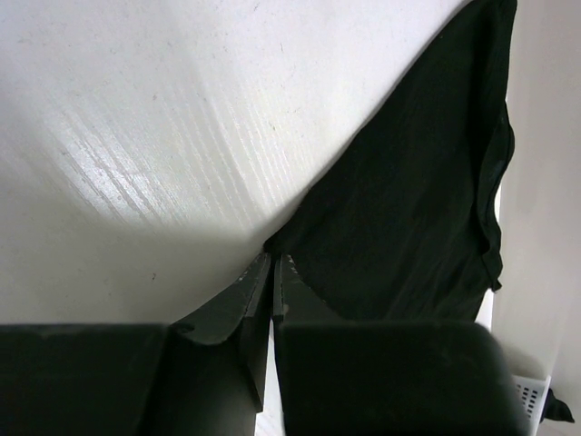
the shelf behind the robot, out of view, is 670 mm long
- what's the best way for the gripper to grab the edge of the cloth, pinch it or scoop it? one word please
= pinch
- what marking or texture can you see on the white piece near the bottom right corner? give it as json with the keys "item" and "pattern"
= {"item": "white piece", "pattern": "small holes in a grid"}
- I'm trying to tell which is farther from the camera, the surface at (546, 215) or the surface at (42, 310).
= surface at (546, 215)
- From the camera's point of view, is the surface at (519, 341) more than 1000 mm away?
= No.
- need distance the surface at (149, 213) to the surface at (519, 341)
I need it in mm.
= 822
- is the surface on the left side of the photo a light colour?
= yes, it's whitish
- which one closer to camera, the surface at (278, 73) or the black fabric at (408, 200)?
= surface at (278, 73)
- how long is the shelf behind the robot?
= it's 670 mm long
